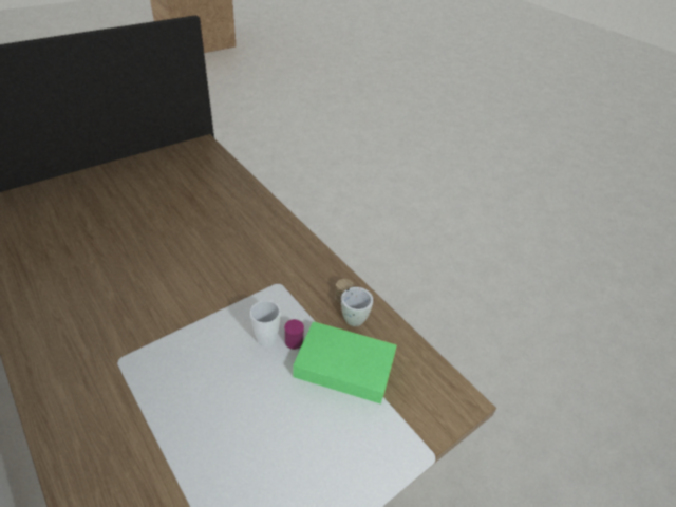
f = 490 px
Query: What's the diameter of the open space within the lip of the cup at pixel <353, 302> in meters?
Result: 0.050 m
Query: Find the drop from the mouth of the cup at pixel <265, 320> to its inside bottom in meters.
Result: 0.072 m
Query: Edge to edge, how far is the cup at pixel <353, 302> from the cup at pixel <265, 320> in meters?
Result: 0.115 m
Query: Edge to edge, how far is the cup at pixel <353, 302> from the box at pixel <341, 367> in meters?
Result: 0.033 m
